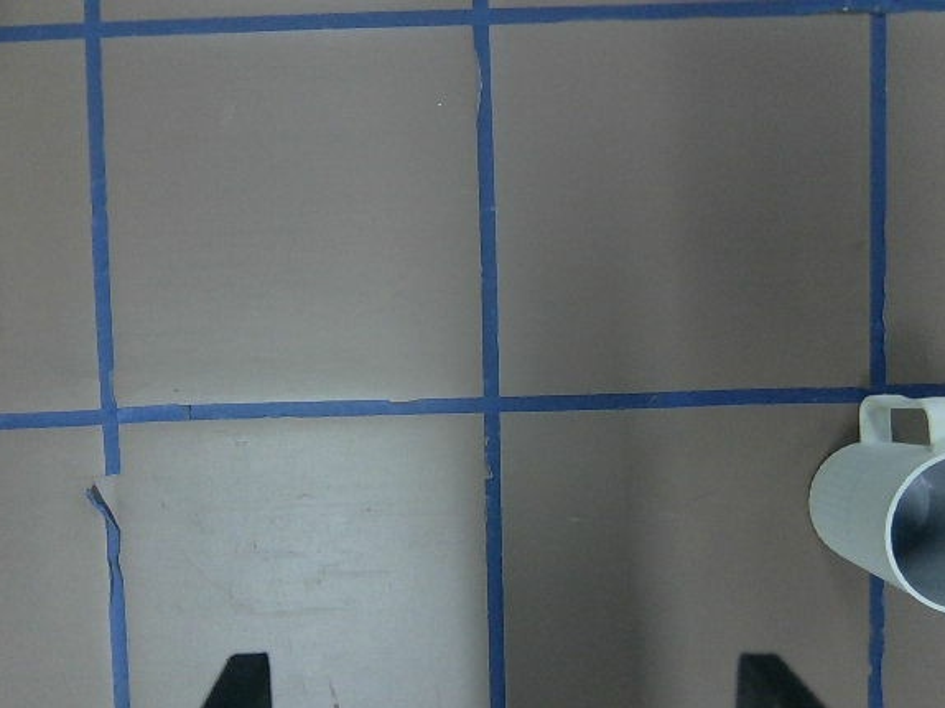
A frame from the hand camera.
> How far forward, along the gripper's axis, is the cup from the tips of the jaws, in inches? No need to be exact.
Approx. 9 inches.
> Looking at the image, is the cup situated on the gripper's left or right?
Right.
